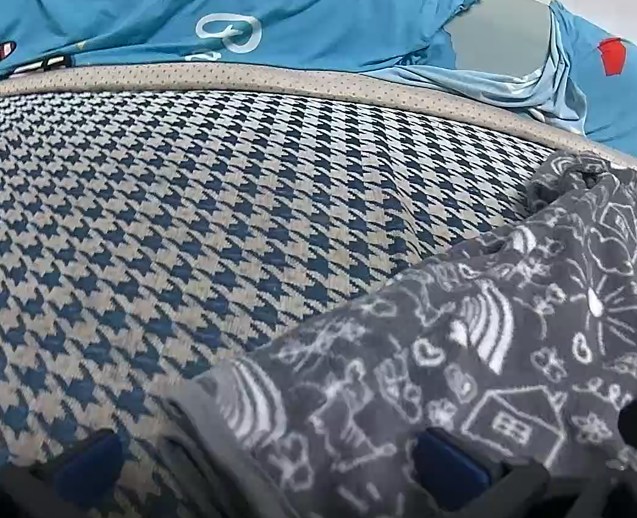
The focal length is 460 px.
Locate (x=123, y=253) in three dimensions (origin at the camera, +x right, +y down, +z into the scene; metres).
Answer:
(-0.114, -0.006, 0.250)

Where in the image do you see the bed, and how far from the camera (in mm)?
(113, 224), 270 mm

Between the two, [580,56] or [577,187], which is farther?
[580,56]

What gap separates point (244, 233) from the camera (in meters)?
0.279

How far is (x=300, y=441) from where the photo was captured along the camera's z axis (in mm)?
138

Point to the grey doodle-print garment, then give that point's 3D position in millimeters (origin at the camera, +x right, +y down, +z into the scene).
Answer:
[491,346], at (75, 35, 183)

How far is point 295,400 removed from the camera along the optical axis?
0.488ft

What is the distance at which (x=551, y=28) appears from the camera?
45.9cm

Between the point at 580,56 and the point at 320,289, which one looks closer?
the point at 320,289

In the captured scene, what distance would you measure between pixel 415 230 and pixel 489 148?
183 millimetres

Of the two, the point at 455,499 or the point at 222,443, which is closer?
the point at 455,499

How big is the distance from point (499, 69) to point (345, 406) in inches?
18.93

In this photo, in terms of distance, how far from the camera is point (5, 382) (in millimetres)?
168

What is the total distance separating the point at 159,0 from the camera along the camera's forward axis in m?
0.436

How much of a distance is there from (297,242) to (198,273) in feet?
0.213

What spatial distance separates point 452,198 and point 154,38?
0.379 meters

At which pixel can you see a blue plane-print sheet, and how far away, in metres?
(211, 10), 0.454 metres

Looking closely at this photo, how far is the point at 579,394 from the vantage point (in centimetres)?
16.6

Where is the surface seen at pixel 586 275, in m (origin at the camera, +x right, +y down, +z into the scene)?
(0.144, 0.003, 0.214)

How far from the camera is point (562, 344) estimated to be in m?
0.190
